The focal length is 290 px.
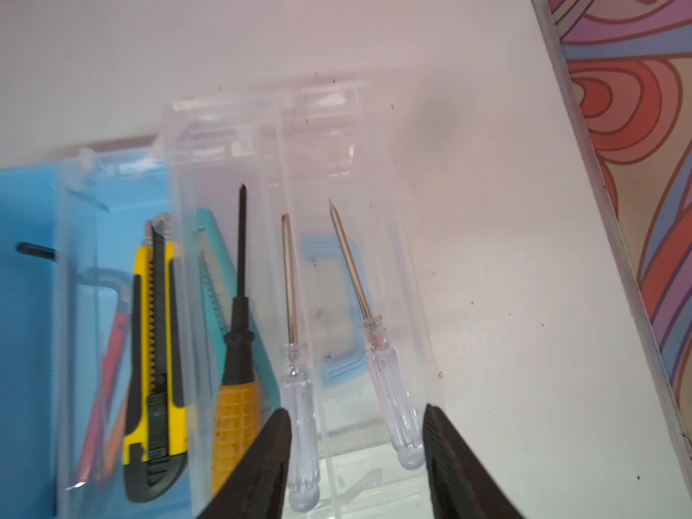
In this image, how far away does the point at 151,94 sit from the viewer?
31.9 cm

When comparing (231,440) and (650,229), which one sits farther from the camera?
(650,229)

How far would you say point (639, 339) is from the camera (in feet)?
0.940

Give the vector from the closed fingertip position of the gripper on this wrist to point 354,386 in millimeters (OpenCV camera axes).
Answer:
(7, 60, 175)

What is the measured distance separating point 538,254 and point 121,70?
48.7cm

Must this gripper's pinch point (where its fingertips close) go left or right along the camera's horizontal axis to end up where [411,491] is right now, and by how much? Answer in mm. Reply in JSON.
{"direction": "right", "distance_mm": 56}

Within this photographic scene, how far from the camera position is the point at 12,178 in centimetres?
22.3

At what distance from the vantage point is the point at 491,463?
10.27 inches

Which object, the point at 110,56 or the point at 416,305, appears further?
the point at 110,56

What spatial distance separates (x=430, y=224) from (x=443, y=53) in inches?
7.97

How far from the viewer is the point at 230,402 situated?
0.145 metres

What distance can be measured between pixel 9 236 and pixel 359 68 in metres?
0.356

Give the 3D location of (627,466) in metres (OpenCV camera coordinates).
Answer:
(0.262, 0.179, 0.264)

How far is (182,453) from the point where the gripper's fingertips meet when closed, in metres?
0.137

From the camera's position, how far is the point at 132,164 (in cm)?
21.8

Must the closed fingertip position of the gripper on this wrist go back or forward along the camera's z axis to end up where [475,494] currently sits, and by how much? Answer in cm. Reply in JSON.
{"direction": "back", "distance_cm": 3.5}

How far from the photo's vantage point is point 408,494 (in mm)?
254

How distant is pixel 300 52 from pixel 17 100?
301 mm

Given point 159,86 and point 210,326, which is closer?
point 210,326

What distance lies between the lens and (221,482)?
13.7 cm

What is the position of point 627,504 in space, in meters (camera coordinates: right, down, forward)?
(0.255, 0.207, 0.258)

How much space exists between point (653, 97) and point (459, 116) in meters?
0.204

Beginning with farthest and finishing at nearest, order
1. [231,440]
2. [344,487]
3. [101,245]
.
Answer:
[101,245], [344,487], [231,440]

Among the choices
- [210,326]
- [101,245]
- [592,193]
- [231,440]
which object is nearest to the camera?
[231,440]

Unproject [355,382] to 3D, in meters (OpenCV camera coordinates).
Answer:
(0.009, 0.107, 0.270)

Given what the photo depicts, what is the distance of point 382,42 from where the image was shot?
34.3cm

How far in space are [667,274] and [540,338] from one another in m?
0.176
